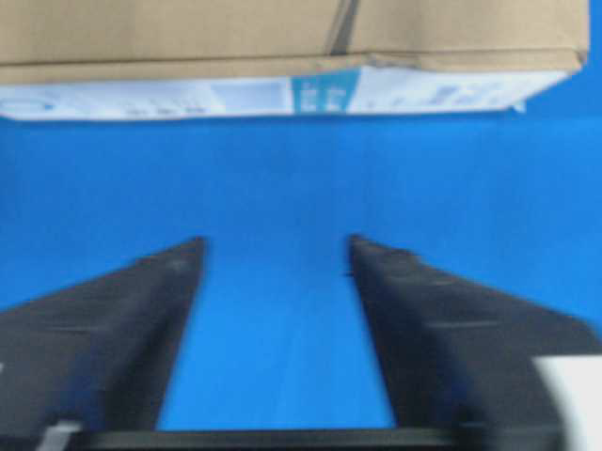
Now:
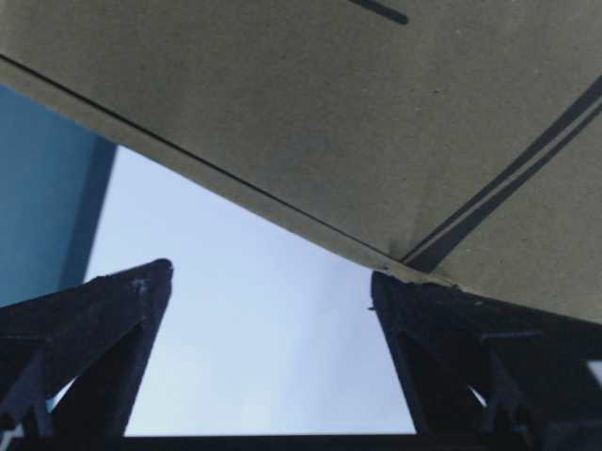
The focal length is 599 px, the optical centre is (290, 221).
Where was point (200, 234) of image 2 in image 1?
out of view
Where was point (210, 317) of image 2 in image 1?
out of view
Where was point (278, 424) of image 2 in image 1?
out of view
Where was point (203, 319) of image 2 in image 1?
out of view
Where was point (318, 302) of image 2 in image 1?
out of view
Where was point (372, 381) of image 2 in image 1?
out of view
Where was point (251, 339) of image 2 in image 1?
out of view
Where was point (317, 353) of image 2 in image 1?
out of view
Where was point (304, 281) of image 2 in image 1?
out of view
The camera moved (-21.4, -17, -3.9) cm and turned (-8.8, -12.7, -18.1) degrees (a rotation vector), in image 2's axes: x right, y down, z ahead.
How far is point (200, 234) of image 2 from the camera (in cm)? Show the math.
In image 1: out of view, so can't triangulate
Estimated depth ≈ 36.4 cm
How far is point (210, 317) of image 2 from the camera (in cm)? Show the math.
In image 1: out of view, so can't triangulate
Estimated depth ≈ 37.2 cm
